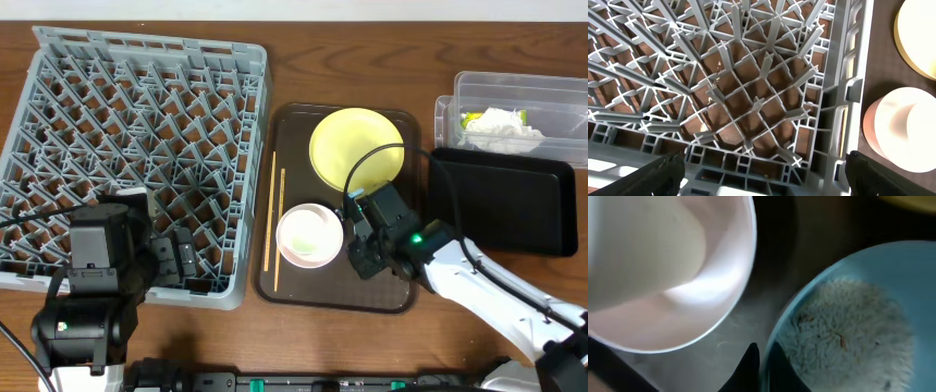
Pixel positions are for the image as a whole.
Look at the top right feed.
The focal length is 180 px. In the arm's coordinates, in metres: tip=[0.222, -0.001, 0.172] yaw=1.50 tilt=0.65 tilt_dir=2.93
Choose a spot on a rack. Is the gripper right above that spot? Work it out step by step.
Rack: at (750, 98)
Spot straight below the gripper: (750, 142)
Error right in the image ~ -0.001 m
Error up in the image ~ 0.067 m
Image right, in the arm's axes = (cos(yaw), sin(yaw)) = (cos(1.50), sin(1.50)) = (0.071, 0.997)
Image up, in the arm's axes = (-sin(yaw), cos(yaw)) = (-0.997, 0.071)
Move = error right * image right + error up * image up = -0.001 * (0.071, 0.997) + 0.067 * (-0.997, 0.071) = (-0.067, 0.004) m
Target = tip + move = (0.222, -0.001) + (-0.067, 0.004) = (0.155, 0.003) m
Distance to move = sqrt((-0.067)**2 + 0.004**2) = 0.067 m
Lined up (within 0.02 m)? 0.067 >= 0.02, so no
